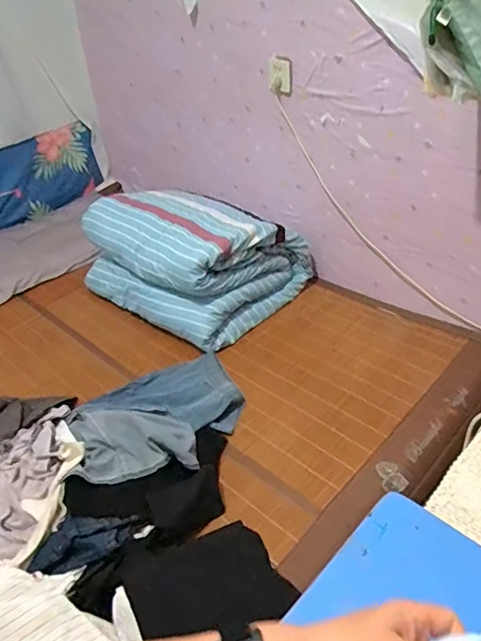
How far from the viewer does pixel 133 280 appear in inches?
65.90

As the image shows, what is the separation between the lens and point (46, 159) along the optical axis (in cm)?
230.8

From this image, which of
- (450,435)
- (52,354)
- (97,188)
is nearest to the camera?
(450,435)

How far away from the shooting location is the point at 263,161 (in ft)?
5.840

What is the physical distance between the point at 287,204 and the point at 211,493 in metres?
1.092

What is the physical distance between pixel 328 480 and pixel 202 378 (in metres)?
0.468

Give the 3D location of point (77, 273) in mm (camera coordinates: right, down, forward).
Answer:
(-674, -196, 2043)

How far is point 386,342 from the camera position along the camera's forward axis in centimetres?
155.8

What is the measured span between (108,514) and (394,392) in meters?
0.795

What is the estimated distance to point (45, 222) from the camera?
2.255 metres

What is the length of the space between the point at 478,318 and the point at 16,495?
51.56 inches

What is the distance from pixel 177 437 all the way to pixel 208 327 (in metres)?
0.422

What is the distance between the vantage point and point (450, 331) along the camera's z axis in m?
1.585

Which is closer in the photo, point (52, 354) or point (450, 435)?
point (450, 435)

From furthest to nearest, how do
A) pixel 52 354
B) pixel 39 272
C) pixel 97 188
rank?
pixel 97 188, pixel 39 272, pixel 52 354

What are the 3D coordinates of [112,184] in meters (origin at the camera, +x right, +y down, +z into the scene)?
(-0.638, -0.682, 2.478)

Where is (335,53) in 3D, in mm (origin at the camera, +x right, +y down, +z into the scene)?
(263, -744, 1379)

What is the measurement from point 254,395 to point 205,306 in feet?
1.057

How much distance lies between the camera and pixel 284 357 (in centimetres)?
151.0

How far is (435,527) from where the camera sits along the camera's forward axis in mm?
674

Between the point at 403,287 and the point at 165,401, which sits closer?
the point at 165,401

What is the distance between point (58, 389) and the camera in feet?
5.298

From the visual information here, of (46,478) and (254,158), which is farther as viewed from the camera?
(254,158)
